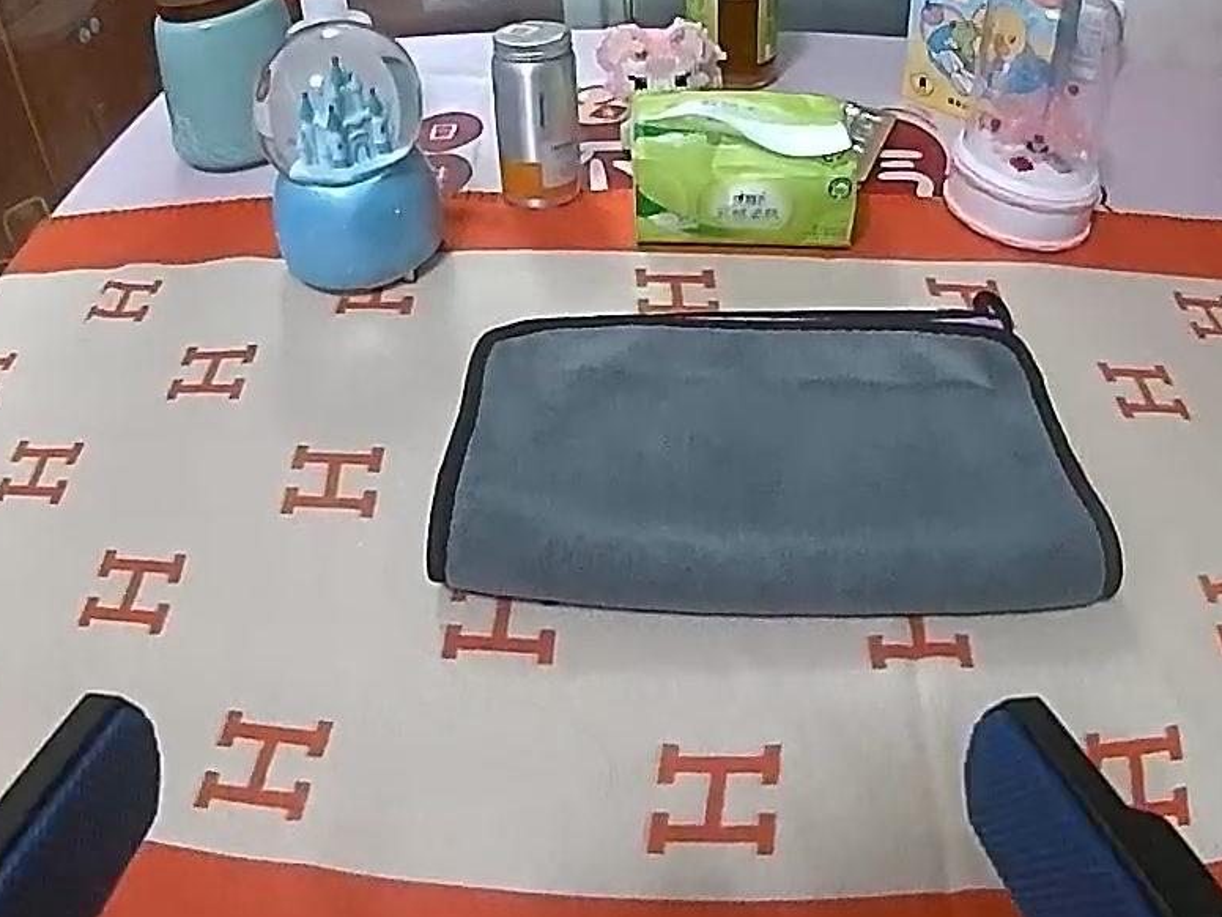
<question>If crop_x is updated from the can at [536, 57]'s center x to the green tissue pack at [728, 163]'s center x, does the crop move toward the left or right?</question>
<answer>right</answer>
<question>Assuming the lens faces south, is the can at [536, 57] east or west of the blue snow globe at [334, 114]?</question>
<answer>west</answer>
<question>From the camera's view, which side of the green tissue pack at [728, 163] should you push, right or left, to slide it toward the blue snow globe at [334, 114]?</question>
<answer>right</answer>
